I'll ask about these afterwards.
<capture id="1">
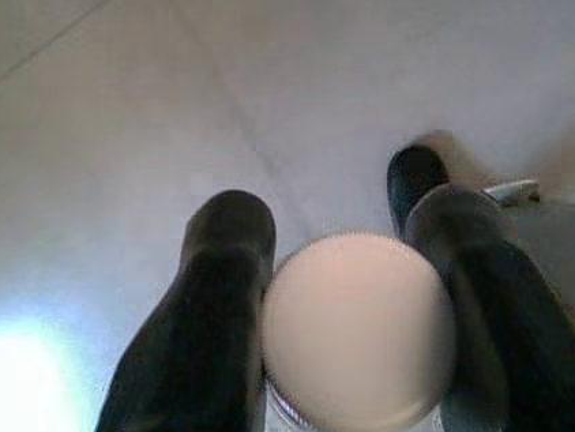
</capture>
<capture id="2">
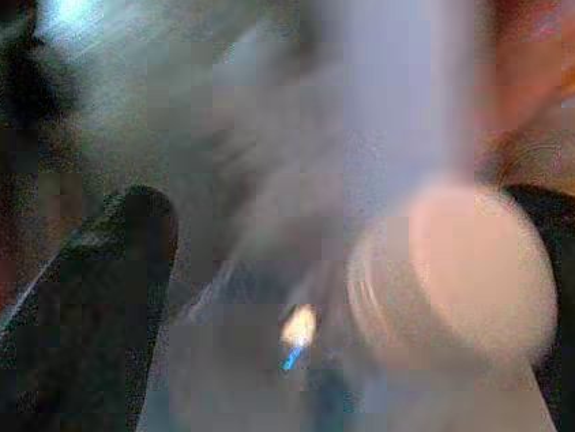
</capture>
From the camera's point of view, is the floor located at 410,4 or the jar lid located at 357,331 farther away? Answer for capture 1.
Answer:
floor
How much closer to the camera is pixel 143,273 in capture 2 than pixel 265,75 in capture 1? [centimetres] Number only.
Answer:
52.2
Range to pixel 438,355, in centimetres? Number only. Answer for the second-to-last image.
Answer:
7.4
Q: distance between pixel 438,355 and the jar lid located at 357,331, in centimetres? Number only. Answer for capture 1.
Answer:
1.1
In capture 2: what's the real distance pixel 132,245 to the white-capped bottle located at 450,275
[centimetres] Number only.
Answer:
4.5
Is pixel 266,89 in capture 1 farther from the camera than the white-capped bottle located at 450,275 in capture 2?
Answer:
Yes.
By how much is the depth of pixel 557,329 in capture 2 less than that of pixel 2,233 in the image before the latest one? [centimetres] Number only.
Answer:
58.7
